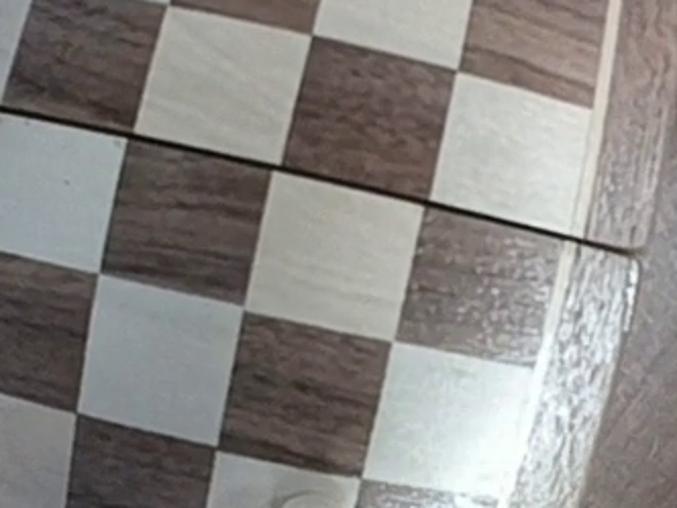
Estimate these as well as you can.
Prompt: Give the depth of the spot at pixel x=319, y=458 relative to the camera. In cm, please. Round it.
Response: Approximately 14 cm

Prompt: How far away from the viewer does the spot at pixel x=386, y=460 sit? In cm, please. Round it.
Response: Approximately 14 cm

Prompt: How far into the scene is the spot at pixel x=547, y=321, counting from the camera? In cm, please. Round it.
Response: Approximately 14 cm

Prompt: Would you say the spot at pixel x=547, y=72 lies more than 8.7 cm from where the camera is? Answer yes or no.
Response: Yes

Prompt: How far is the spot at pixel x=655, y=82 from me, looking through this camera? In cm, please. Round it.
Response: Approximately 14 cm

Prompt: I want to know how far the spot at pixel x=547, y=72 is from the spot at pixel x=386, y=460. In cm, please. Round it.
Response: Approximately 9 cm

